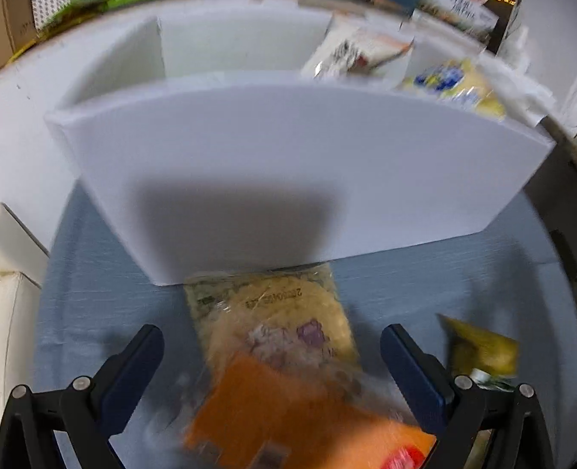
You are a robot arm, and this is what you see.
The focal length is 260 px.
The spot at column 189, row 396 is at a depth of 11.3 centimetres.
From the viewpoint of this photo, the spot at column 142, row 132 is 6.3 centimetres away.
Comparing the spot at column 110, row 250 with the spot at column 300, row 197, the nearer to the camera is the spot at column 300, row 197.
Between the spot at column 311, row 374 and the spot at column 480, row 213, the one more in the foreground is the spot at column 311, row 374.
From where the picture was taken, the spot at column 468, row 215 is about 16.5 centimetres away.
